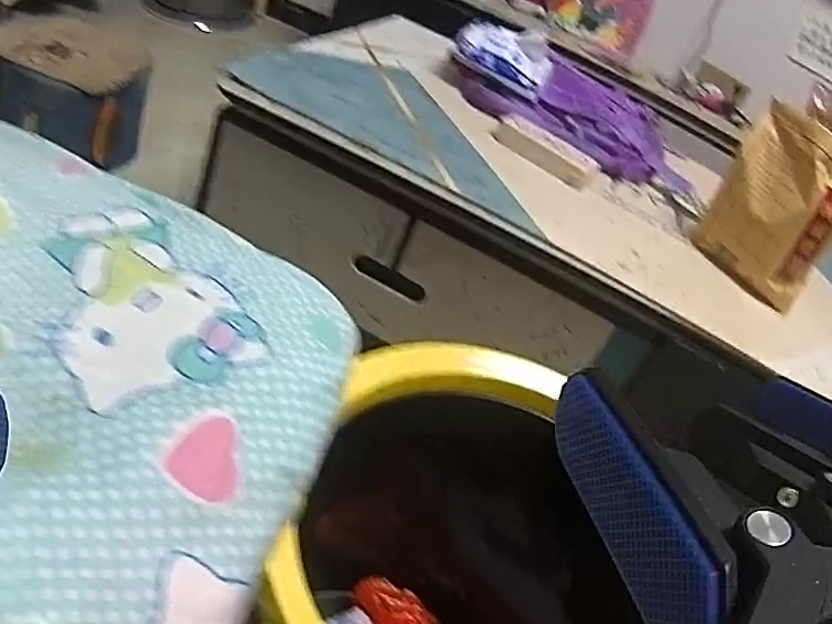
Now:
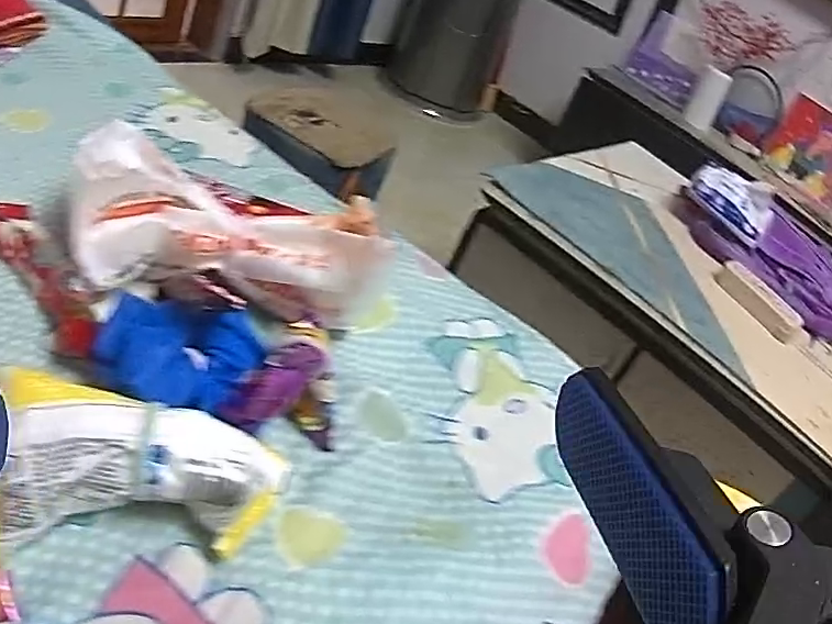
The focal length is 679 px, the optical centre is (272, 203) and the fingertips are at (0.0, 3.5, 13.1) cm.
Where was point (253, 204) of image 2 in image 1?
out of view
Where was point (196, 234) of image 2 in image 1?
out of view
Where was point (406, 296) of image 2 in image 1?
[28, 199]
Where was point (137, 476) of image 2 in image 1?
out of view
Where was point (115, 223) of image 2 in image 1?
out of view
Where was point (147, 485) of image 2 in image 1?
out of view
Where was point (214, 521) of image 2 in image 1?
out of view
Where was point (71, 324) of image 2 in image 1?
out of view
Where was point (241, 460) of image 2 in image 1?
out of view
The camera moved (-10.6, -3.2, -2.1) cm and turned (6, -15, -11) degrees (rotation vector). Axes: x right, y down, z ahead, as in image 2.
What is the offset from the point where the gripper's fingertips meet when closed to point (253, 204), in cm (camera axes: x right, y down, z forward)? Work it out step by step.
In image 1: out of view, so can't triangulate
Depth ~ 35.4 cm
Right of the camera = (x - centre x) * depth / focal length = (253 - 272) * 35.4 / 679 = -1.0 cm
Down from the camera = (y - centre y) * depth / focal length = (204 - 203) * 35.4 / 679 = 0.1 cm
From the fingertips = (right, down, depth) - fingertips = (-1.0, 0.1, 35.4) - (0.0, 3.5, 13.1) = (-1.0, -3.4, 22.3) cm
Between the fingers? no
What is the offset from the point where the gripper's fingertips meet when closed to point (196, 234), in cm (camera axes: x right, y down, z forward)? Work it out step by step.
In image 1: out of view, so can't triangulate
Depth ~ 30.0 cm
Right of the camera = (x - centre x) * depth / focal length = (196 - 272) * 30.0 / 679 = -3.4 cm
Down from the camera = (y - centre y) * depth / focal length = (234 - 203) * 30.0 / 679 = 1.4 cm
From the fingertips = (right, down, depth) - fingertips = (-3.4, 1.4, 30.0) - (0.0, 3.5, 13.1) = (-3.4, -2.1, 16.9) cm
Between the fingers? no
